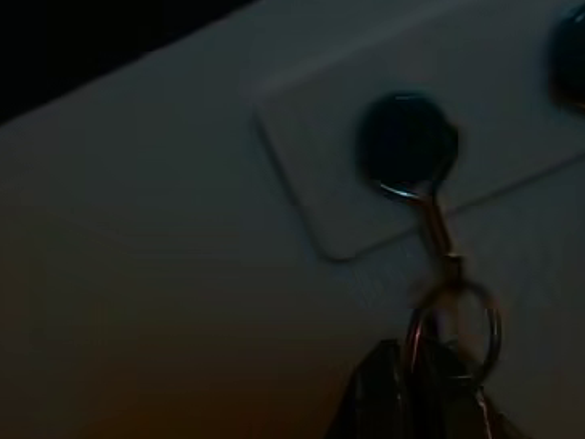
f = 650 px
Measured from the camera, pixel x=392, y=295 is 4.8 inches away.
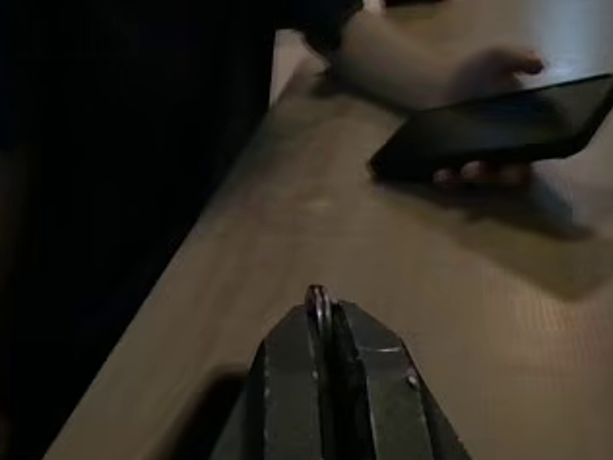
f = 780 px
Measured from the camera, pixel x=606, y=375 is 13.6 inches away.
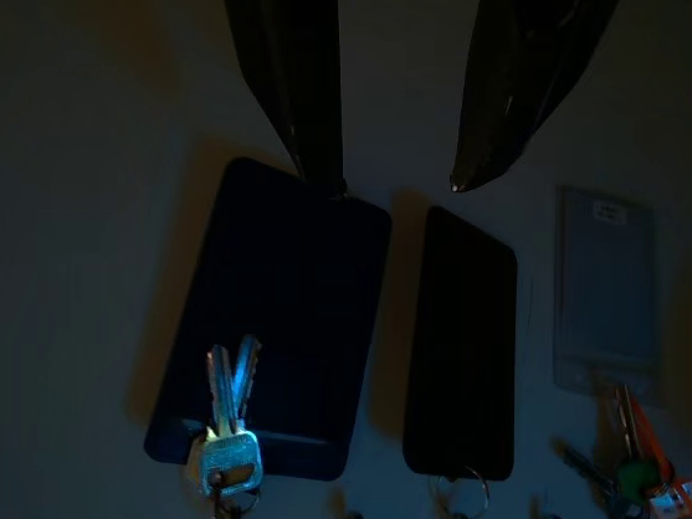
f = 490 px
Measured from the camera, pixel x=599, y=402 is 8.3 inches away.
